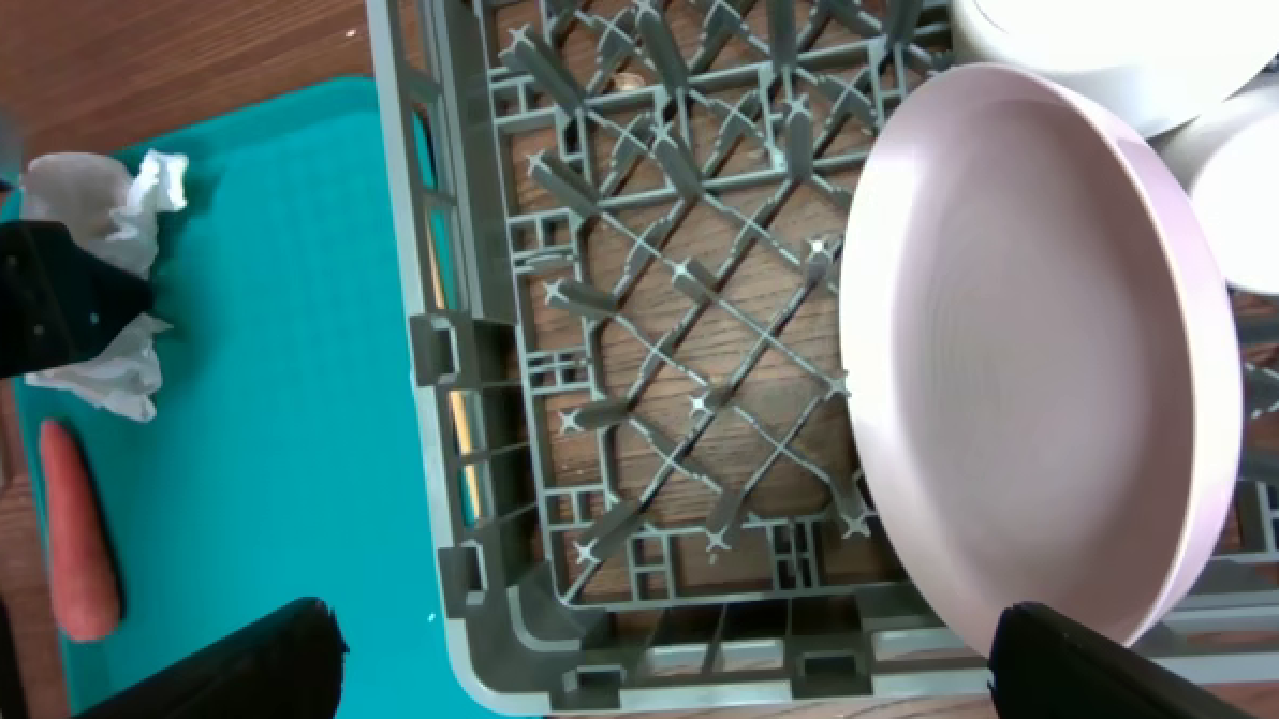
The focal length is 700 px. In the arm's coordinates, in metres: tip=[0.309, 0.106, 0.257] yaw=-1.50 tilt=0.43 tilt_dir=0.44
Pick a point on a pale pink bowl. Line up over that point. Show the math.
Pale pink bowl: pixel (1041, 350)
Going straight down, the gripper lands at: (754, 440)
Offset right in the picture ≈ 0.094 m
Offset up in the picture ≈ 0.042 m
Picture right, in the arm's axes = (cos(yaw), sin(yaw)) = (cos(-1.50), sin(-1.50)) = (0.071, -0.997)
Picture up, in the arm's axes = (-sin(yaw), cos(yaw)) = (0.997, 0.071)
Move = offset right × picture right + offset up × picture up = 0.094 × (0.071, -0.997) + 0.042 × (0.997, 0.071) = (0.049, -0.091) m
New position = tip + move = (0.309, 0.106) + (0.049, -0.091) = (0.358, 0.015) m
Length of the move = √(0.049² + (-0.091)²) = 0.103 m
Lined up to begin with (within 0.02 m)? 0.103 ≥ 0.02, so no
